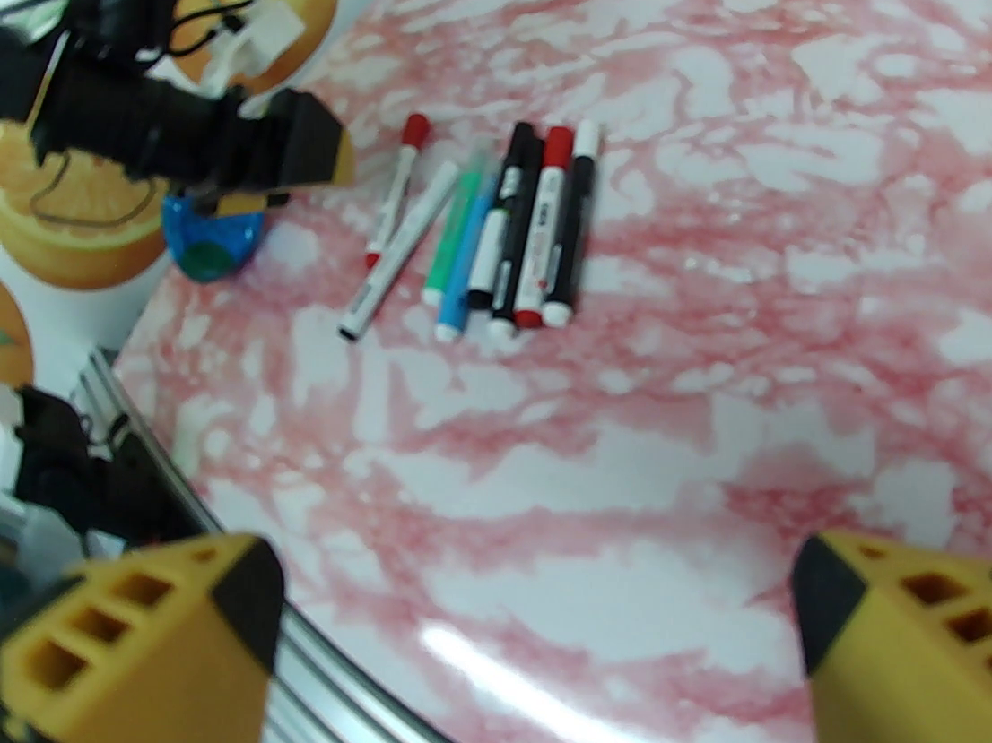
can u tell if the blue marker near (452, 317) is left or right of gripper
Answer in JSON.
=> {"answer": "left"}
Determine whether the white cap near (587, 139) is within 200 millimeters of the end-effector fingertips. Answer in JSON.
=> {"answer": false}
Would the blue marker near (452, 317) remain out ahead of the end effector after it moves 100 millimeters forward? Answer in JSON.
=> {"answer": true}
